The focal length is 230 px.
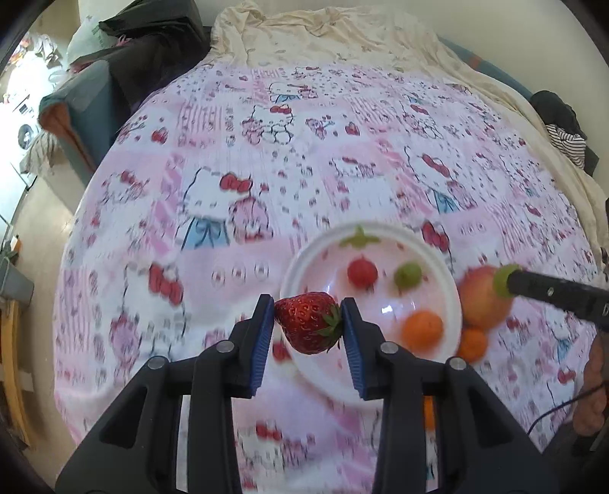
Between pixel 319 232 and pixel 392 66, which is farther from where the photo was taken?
pixel 392 66

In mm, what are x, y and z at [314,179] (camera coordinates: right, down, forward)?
(11, -85, 301)

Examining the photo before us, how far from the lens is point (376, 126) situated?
38.2 cm

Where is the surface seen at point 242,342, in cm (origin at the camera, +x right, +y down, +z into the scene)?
(-2.6, 4.0, 8.6)

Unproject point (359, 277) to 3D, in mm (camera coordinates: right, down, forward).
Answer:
(54, 35, 230)

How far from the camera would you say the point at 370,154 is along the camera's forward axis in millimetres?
342

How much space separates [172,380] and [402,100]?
622mm

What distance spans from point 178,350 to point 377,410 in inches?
7.75

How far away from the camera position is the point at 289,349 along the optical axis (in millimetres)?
187

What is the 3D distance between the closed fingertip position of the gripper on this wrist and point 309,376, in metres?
0.088

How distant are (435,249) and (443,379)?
24.0cm

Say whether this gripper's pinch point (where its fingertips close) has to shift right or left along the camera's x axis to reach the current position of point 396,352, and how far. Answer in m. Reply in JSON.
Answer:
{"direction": "right", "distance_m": 0.033}

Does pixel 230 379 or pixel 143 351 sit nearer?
pixel 230 379

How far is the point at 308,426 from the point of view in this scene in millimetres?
157

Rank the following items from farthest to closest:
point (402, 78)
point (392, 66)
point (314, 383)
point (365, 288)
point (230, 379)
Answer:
point (392, 66), point (402, 78), point (365, 288), point (314, 383), point (230, 379)

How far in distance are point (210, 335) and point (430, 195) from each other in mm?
330

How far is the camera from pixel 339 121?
0.379m

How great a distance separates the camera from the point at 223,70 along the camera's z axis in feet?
1.607

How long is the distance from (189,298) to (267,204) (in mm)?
137

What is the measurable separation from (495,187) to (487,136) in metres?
0.253

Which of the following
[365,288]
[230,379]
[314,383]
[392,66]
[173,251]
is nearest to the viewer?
[230,379]

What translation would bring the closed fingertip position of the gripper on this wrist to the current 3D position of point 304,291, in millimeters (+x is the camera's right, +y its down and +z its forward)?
(-1, 13, 98)

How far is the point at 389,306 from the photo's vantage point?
23.9cm

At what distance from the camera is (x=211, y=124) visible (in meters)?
0.332

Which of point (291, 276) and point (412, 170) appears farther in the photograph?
point (412, 170)

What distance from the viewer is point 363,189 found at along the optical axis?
0.984 ft

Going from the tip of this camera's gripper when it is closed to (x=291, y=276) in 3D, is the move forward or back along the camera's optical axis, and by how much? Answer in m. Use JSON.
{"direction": "forward", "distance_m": 0.090}
